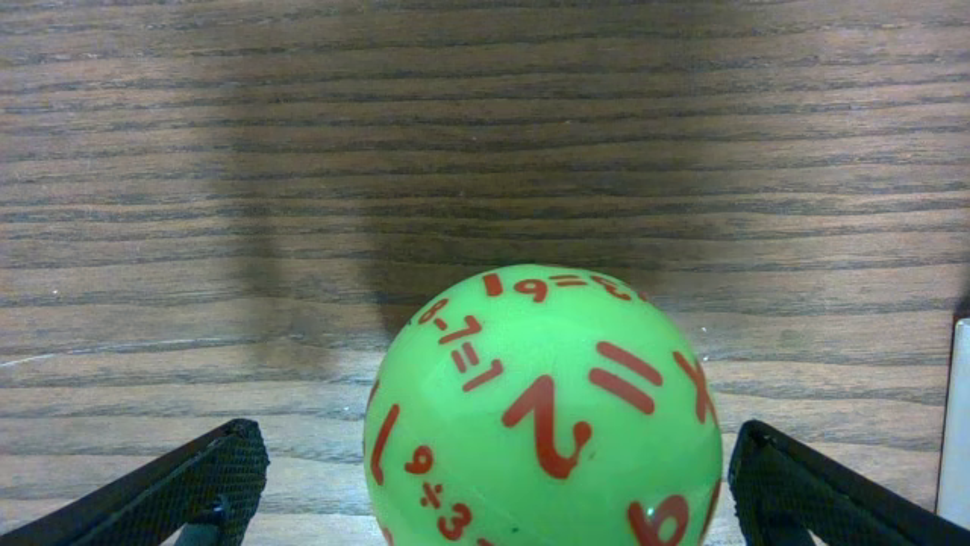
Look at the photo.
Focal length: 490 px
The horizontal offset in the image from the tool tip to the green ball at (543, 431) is 0.3 inches right.
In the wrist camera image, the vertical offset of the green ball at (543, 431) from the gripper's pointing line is 0.8 inches up.
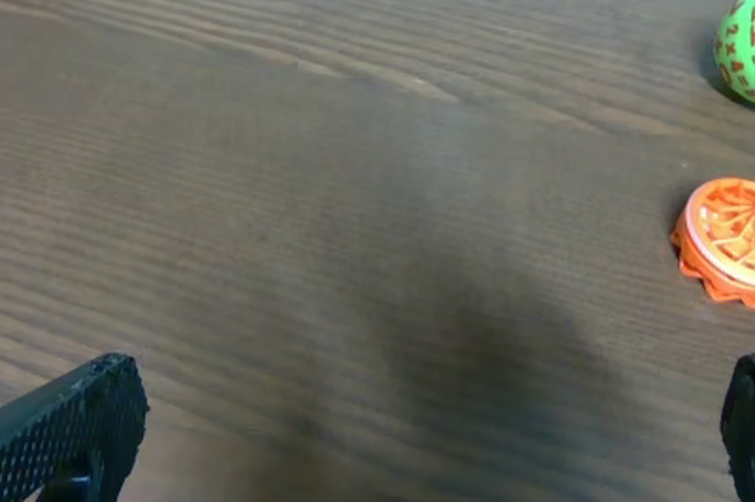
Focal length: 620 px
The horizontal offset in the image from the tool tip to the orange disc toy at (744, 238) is 5.0 inches right.
